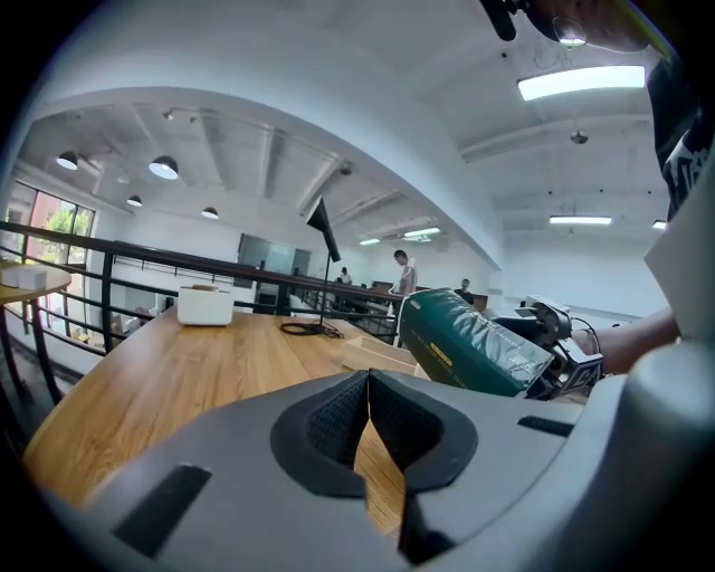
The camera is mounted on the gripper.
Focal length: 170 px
The camera sees the spot at pixel (464, 161) at a depth of 2.2 m.
The camera sees the spot at pixel (265, 327) at a depth of 0.7 m.
The camera sees the spot at pixel (466, 272) at a depth of 4.5 m.
